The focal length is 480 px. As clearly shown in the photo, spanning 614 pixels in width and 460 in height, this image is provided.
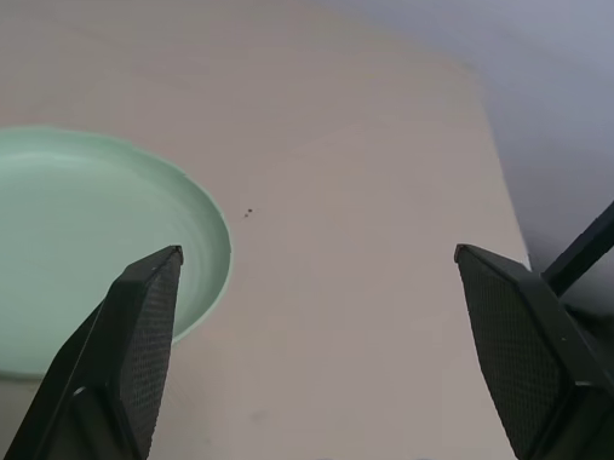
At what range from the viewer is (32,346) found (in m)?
0.22

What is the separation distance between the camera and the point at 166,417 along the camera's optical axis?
22.3cm

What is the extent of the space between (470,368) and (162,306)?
263 mm

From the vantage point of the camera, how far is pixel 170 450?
21.2 cm

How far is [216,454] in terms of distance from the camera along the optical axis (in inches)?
8.60

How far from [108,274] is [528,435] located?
231 millimetres

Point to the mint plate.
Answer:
(34, 258)

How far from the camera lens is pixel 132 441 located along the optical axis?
8.3cm

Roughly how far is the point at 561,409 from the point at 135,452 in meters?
0.07

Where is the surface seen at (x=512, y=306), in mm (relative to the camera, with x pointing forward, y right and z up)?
(98, 41, -15)

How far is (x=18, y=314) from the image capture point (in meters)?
0.23

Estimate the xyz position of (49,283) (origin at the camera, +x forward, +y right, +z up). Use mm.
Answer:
(244, -137, -29)

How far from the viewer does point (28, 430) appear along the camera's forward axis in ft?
0.22

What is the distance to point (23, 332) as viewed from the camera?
0.22 meters
